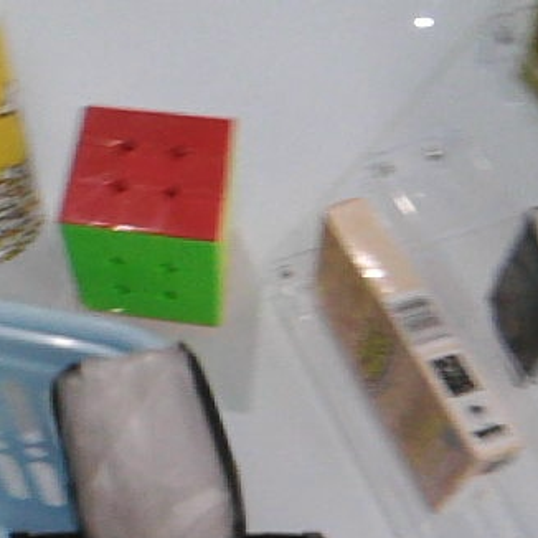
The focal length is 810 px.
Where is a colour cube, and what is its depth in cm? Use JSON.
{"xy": [147, 193], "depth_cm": 44.2}
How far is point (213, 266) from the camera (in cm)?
44.7
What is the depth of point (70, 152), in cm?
57.9
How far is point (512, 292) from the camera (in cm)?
38.3
